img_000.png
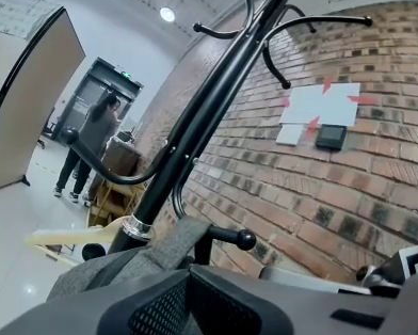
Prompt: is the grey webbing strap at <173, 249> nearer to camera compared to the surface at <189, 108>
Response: Yes

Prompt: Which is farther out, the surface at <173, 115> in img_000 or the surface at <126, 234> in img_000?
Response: The surface at <173, 115> in img_000

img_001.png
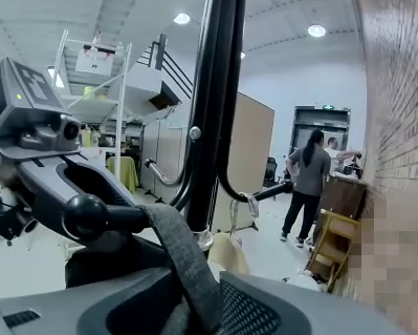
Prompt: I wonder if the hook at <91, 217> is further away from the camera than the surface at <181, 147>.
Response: No

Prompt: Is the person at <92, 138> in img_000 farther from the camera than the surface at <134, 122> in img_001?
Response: No

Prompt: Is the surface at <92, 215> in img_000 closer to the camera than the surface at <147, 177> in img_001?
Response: Yes

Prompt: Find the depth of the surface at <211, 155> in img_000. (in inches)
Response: 36.3 inches

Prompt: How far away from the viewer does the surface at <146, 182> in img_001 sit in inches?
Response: 130.0 inches

